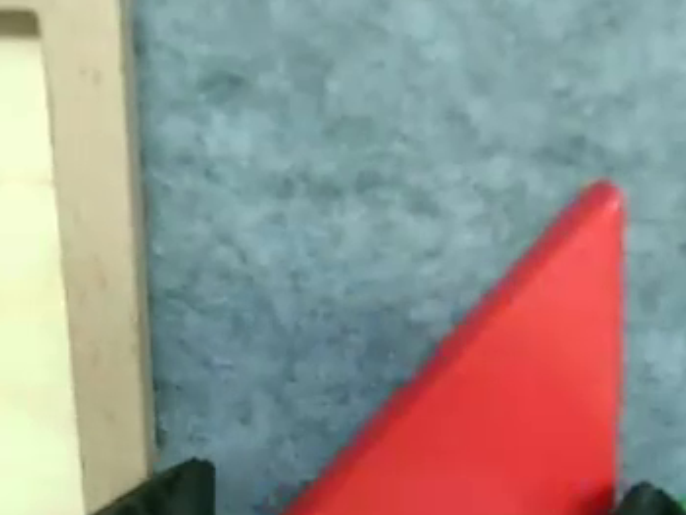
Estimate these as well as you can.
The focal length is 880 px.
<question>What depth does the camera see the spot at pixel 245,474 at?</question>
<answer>0.126 metres from the camera.</answer>
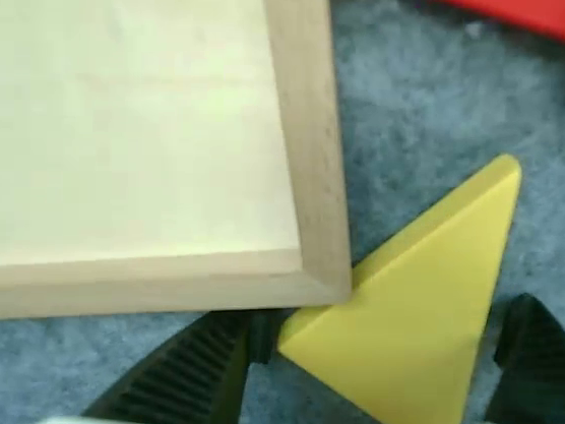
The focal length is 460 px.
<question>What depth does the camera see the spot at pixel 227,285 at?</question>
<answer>0.099 metres from the camera.</answer>
